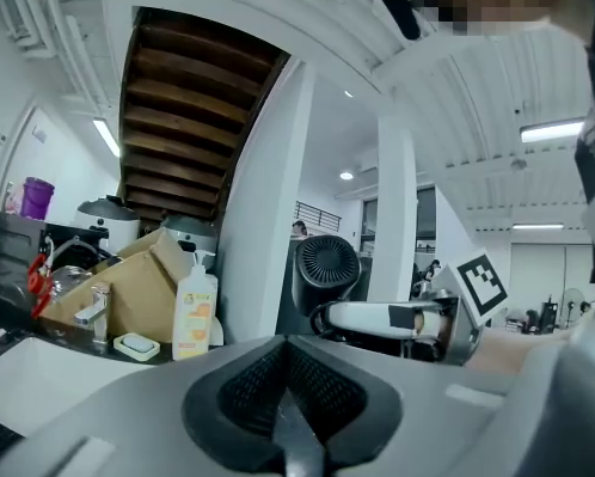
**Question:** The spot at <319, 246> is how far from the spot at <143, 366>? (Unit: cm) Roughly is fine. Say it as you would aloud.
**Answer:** Fifty-two centimetres

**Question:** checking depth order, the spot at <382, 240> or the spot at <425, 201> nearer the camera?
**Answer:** The spot at <382, 240>

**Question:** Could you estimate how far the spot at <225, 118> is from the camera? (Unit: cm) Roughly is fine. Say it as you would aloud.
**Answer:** One hundred forty-eight centimetres

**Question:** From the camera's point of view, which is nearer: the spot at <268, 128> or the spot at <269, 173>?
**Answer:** The spot at <269, 173>

